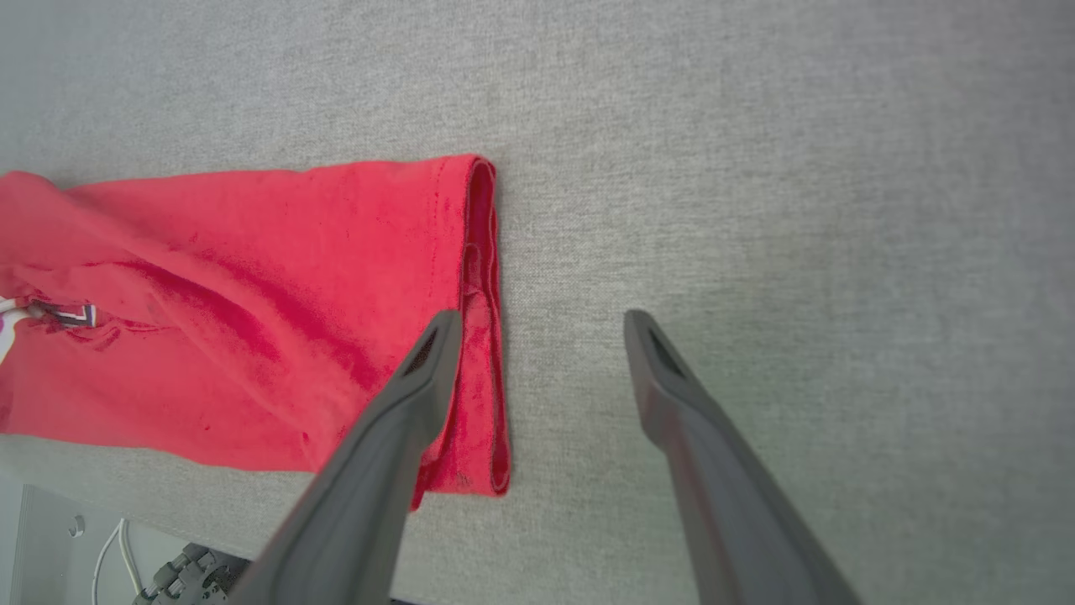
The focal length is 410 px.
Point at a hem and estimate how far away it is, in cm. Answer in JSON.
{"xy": [480, 252], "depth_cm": 14.7}
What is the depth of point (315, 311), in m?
0.168
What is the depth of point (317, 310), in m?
0.168
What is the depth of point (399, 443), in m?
0.071
